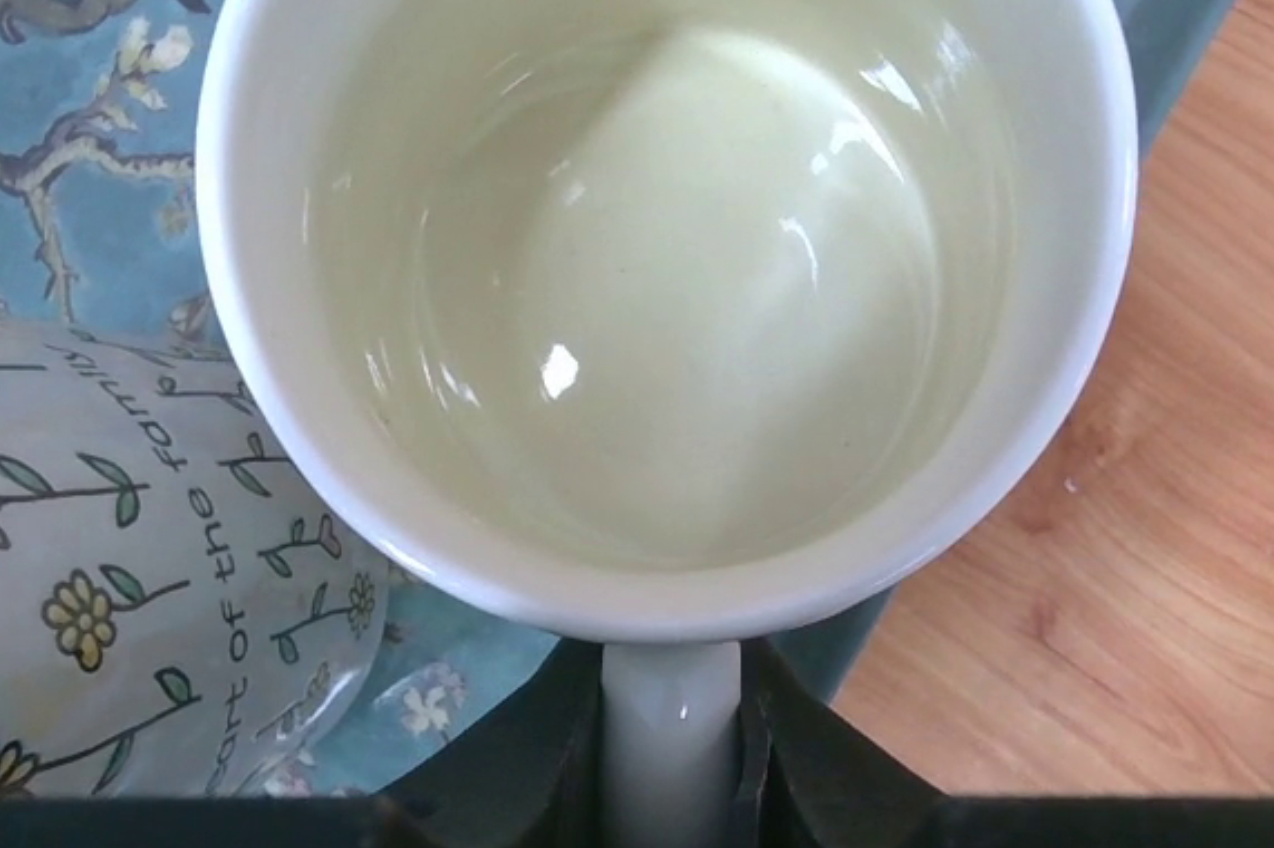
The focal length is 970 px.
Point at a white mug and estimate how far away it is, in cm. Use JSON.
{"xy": [817, 157], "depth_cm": 13.4}
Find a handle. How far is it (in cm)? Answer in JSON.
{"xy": [672, 686], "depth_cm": 10.8}
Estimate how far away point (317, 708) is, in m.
0.160
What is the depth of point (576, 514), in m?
0.129
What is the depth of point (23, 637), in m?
0.090
